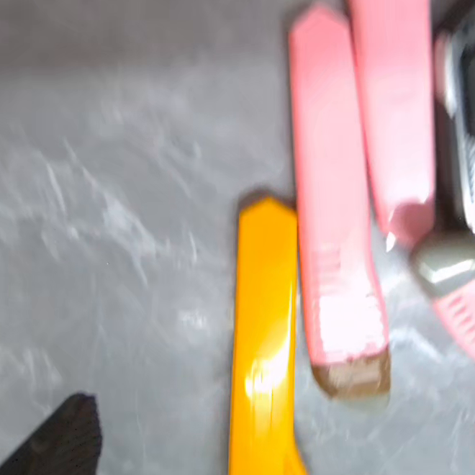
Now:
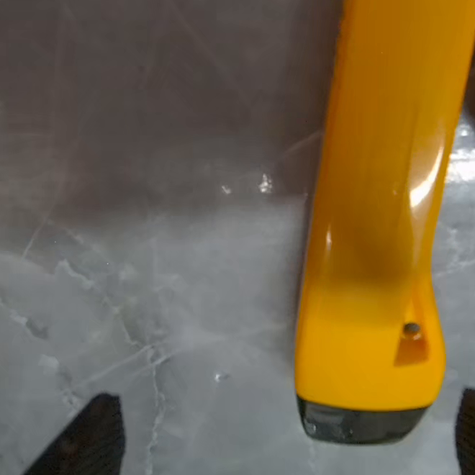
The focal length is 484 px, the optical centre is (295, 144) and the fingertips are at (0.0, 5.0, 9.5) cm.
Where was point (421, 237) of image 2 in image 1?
[288, 423]
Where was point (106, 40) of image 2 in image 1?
[120, 340]
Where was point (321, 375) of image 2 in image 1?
out of view
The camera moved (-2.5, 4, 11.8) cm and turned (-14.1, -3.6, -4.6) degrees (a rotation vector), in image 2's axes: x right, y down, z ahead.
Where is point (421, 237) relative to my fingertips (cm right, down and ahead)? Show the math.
In image 1: (288, 423)
Lens distortion: small
Corrected for the turn = (288, 423) rotated by (14.1, 3.6, 4.6) degrees = (302, 281)
Parallax in x = 302 - 421 = -119 px
Pixels from centre = 302 - 295 = 7 px
Depth = (focal length · move right - pixels from centre · move ahead) / parallax = (484 · (-2.5) - 7 · 11.8) / (-119) = (-1210 - 82.6) / (-119) = -1292.6 / (-119) = 10.9 cm
Right of the camera ≈ 2.8 cm
Down from the camera ≈ 1.9 cm
From the fingertips = (right, down, depth) - fingertips = (2.8, 1.9, 10.9) - (0.0, 5.0, 9.5) = (2.8, -3.1, 1.4) cm
Would the fingertips close on that exact spot? no
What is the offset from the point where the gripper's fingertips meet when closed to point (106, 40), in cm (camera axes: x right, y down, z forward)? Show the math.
In image 1: (120, 340)
Lens distortion: small, but non-square pixels can throw off triangulation
Depth ≈ 10.3 cm
Right of the camera = (x - centre x) · depth / focal length = (106 - 295) · 10.3 / 484 = -4.0 cm
Down from the camera = (y - centre y) · depth / focal length = (40 - 144) · 10.3 / 484 = -2.2 cm
From the fingertips = (right, down, depth) - fingertips = (-4.0, -2.2, 10.3) - (0.0, 5.0, 9.5) = (-4.0, -7.2, 0.8) cm
Would the fingertips close on that exact spot? no
